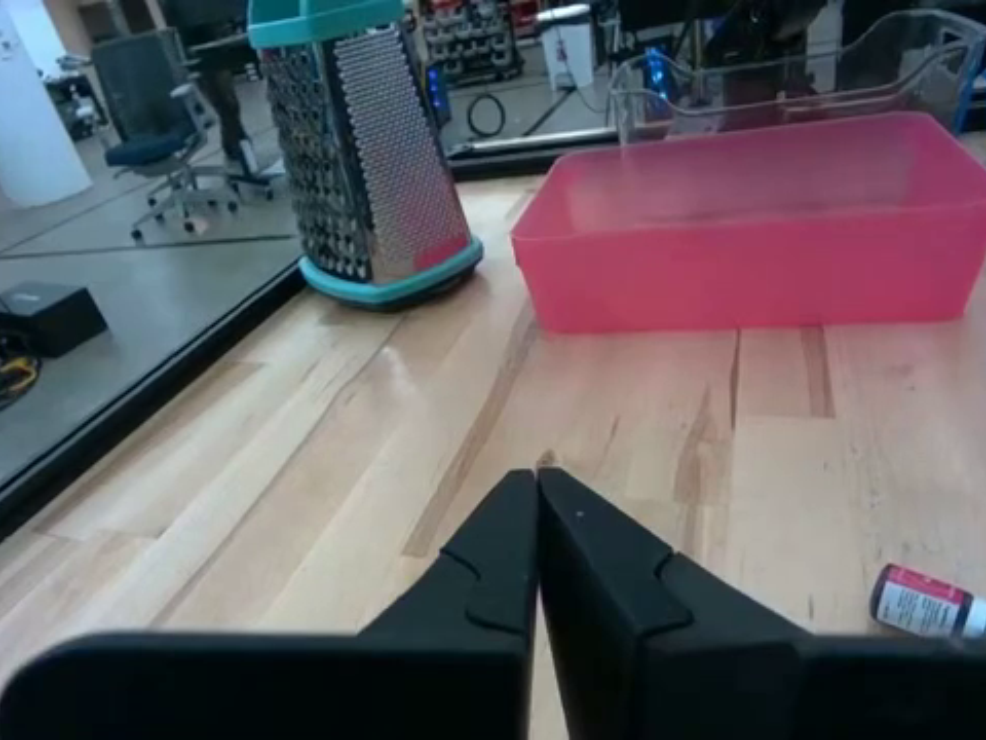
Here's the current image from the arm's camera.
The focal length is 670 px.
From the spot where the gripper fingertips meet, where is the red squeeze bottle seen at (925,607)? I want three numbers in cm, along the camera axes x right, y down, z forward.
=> (12.7, 5.2, 9.2)
